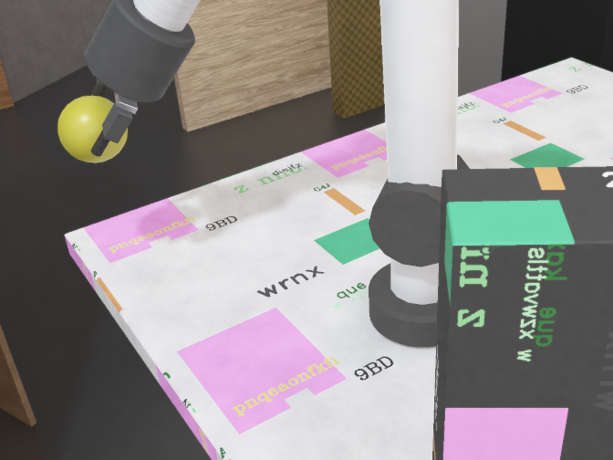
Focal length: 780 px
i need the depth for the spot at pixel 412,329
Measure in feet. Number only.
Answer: 2.1
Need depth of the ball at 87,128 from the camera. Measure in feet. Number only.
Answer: 2.2
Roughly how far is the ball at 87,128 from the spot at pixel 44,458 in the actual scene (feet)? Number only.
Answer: 3.9
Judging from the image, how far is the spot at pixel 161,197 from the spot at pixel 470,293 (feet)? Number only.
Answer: 7.5
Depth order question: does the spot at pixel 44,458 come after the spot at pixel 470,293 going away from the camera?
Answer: yes
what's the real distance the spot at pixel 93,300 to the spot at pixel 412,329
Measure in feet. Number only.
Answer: 5.2
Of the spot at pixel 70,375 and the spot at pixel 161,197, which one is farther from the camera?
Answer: spot at pixel 161,197
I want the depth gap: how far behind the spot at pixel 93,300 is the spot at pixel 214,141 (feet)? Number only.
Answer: 2.4
